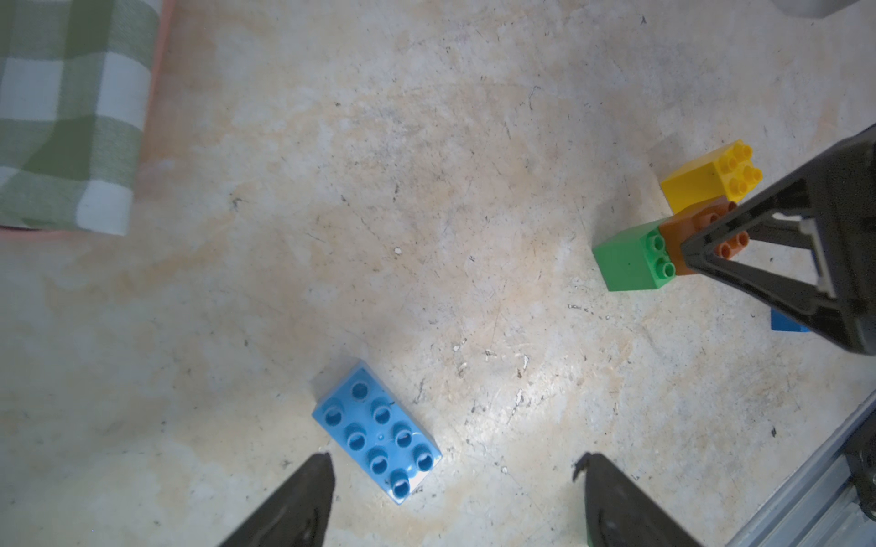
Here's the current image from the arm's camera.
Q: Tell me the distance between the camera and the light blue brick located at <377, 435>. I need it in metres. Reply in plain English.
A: Relative to the camera, the light blue brick located at <377, 435> sits at a depth of 0.153m.
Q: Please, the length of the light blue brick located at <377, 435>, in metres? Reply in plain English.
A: End to end, the light blue brick located at <377, 435> spans about 0.062m.
